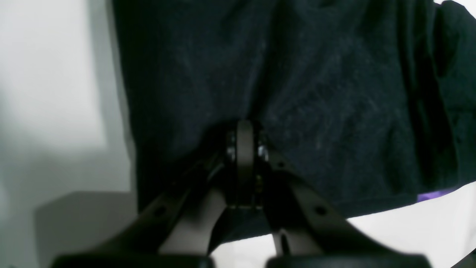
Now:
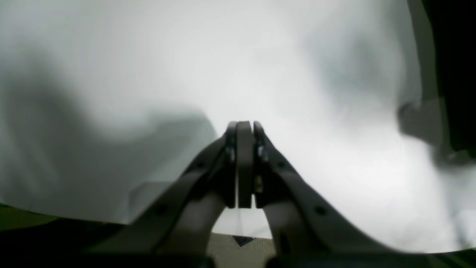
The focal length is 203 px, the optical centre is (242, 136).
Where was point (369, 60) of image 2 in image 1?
[121, 143]
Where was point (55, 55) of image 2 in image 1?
out of view
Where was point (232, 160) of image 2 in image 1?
on the gripper
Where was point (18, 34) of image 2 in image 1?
out of view
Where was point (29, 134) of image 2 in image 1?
out of view
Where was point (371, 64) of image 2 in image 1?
[124, 148]
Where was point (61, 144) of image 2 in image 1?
out of view
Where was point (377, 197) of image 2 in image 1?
out of view
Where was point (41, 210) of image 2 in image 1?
out of view
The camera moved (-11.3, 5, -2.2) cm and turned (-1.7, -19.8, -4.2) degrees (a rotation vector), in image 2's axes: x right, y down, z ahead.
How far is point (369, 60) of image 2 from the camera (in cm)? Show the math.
Same point in image 1: (121, 143)
Lens distortion: small
Corrected for the turn = (121, 143) rotated by (1.7, 19.8, 4.2) degrees = (203, 131)
Parallax in x = 203 − 369 = -166 px
Pixels from centre = 203 − 242 = -39 px
Depth = (focal length × move right − pixels from centre × move ahead) / parallax = (203 × (-11.3) − (-39) × (-2.2)) / (-166) = (-2293.9 − 85.8) / (-166) = -2379.7 / (-166) = 14.3 cm
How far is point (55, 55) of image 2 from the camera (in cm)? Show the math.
Same point in image 1: out of view, so can't triangulate
Estimated depth ≈ 15.8 cm
